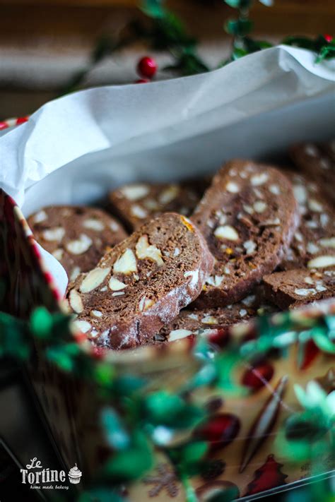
(1) Hey, how wide's the chocolate biscotti slice seen at x=244, y=228?
(a) 46 mm (b) 21 mm (c) 100 mm (d) 10 mm
Solution: (a)
(2) Would you say the green holly leaf seen at x=171, y=411 or the chocolate biscotti slice seen at x=244, y=228 is farther from the camera?
(a) the chocolate biscotti slice (b) the green holly leaf
Solution: (a)
